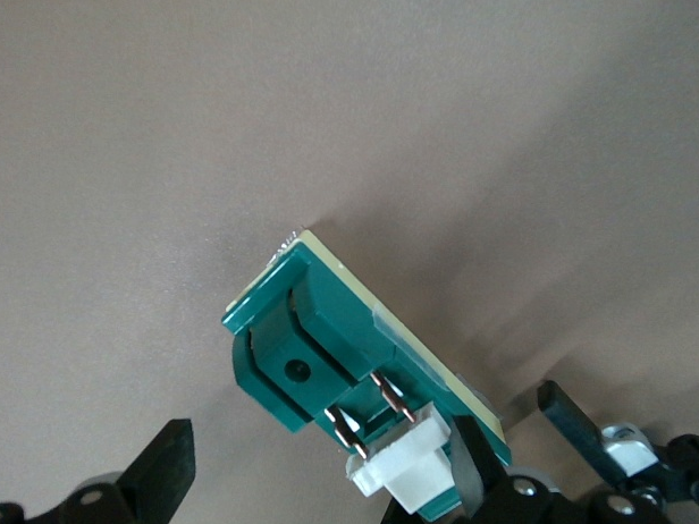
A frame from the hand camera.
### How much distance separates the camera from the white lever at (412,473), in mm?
151 millimeters from the camera.

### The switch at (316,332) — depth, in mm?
I'd say 137 millimeters.

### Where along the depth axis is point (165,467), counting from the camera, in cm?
It's 12.6 centimeters away.

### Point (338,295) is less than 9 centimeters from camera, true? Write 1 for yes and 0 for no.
0

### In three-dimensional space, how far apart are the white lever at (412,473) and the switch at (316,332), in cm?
It comes to 6.2 centimeters.

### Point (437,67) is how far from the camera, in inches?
About 6.1 inches from the camera.

